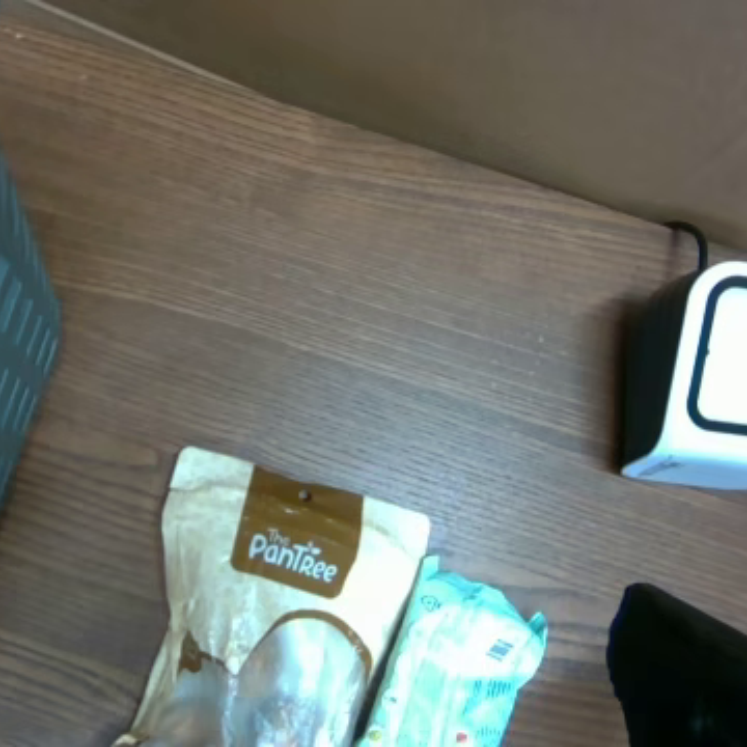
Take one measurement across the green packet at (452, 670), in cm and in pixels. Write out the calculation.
Physical size ≈ 7.6 cm
Opposite edges: (393, 649), (518, 694)
Size in the image = √((518 − 393)² + (694 − 649)²) = 133 px
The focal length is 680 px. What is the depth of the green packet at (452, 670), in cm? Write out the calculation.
Distance from the camera = focal length × physical size ÷ size in the image = 680 × 7.6 ÷ 133 = 38.9 cm
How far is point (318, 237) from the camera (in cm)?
44.7
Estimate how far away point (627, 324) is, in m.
0.445
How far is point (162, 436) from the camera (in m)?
0.412
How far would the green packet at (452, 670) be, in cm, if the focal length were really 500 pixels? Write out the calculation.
Distance from the camera = focal length × physical size ÷ size in the image = 500 × 7.6 ÷ 133 = 28.6 cm
